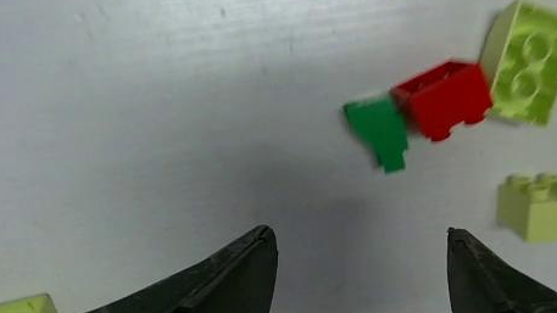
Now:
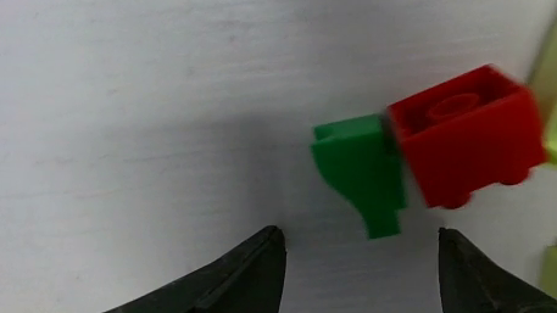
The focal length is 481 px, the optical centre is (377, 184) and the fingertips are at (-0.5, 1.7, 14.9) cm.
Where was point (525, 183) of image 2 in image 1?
[482, 124]
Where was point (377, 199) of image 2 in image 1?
[390, 144]
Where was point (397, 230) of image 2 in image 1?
[404, 166]
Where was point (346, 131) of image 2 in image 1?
[368, 101]
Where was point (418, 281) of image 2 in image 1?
[417, 213]
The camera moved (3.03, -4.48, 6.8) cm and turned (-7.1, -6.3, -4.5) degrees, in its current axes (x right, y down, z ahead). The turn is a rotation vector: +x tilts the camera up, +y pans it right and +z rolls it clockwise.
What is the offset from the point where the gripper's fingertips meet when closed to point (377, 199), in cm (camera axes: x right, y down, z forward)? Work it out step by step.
Match in image 1: (390, 144)
Lens distortion: small
Corrected for the turn = (390, 144) rotated by (7.1, 6.3, 4.5) degrees = (450, 86)
Parallax in y = 86 - 199 = -113 px
Pixels from centre = 86 - 184 = -98 px
Depth = (focal length × move down - pixels from centre × move ahead) / parallax = (481 × (-4.48) - (-98) × 6.8) / (-113) = (-2154.88 - (-666.4)) / (-113) = -1488.48 / (-113) = 13.2 cm
Right of the camera = (x - centre x) × depth / focal length = (377 - 377) × 13.2 / 481 = 0.0 cm
Down from the camera = (y - centre y) × depth / focal length = (199 - 184) × 13.2 / 481 = 0.4 cm
Offset = (right, down, depth) - fingertips = (0.0, 0.4, 13.2) - (-0.5, 1.7, 14.9) = (0.5, -1.3, -1.7) cm
Would closing now pinch that exact spot? no
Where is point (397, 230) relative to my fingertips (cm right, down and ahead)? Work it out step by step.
Match in image 1: (404, 166)
Lens distortion: small
Corrected for the turn = (404, 166) rotated by (7.1, 6.3, 4.5) degrees = (462, 109)
Parallax in y = 109 - 230 = -121 px
Pixels from centre = 109 - 184 = -75 px
Depth = (focal length × move down - pixels from centre × move ahead) / parallax = (481 × (-4.48) - (-75) × 6.8) / (-121) = (-2154.88 - (-510)) / (-121) = -1644.88 / (-121) = 13.6 cm
Right of the camera = (x - centre x) × depth / focal length = (397 - 377) × 13.6 / 481 = 0.6 cm
Down from the camera = (y - centre y) × depth / focal length = (230 - 184) × 13.6 / 481 = 1.3 cm
Offset = (right, down, depth) - fingertips = (0.6, 1.3, 13.6) - (-0.5, 1.7, 14.9) = (1.1, -0.4, -1.3) cm
Would closing now pinch that exact spot? maybe
